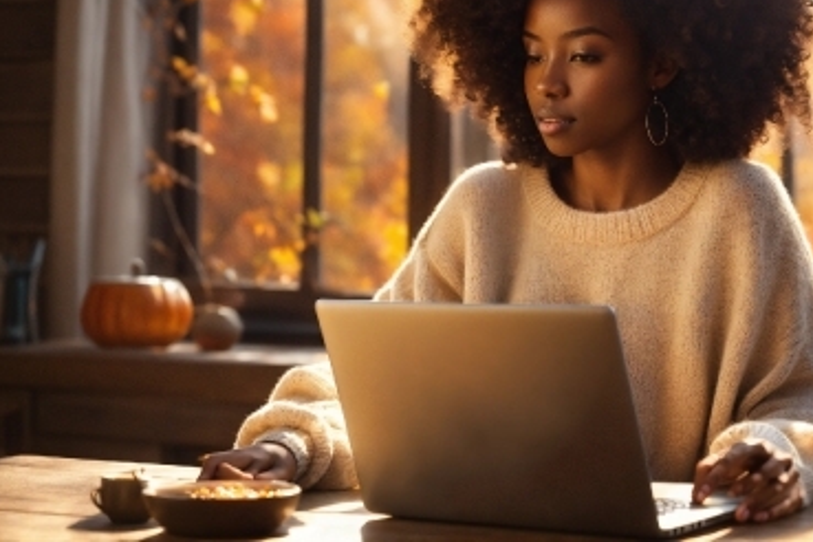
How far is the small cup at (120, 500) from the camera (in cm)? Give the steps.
Edge pixels: (92, 497), (142, 497)
Actual size ≈ 5.3 cm
Size in pixels = 142 − 92 = 50 px
Focal length ≈ 1600 px
Depth = focal length × actual size / size in pixels = 1600 × 5.3 / 50 = 169.6 cm
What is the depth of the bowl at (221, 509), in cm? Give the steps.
Edge pixels: (144, 500), (299, 500)
Actual size ≈ 15.4 cm
Size in pixels = 299 − 144 = 155 px
Depth = focal length × actual size / size in pixels = 1600 × 15.4 / 155 = 159.0 cm
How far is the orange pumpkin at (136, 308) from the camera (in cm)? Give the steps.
Edge pixels: (80, 309), (193, 309)
Actual size ≈ 25.4 cm
Size in pixels = 193 − 80 = 113 px
Depth = focal length × actual size / size in pixels = 1600 × 25.4 / 113 = 359.6 cm
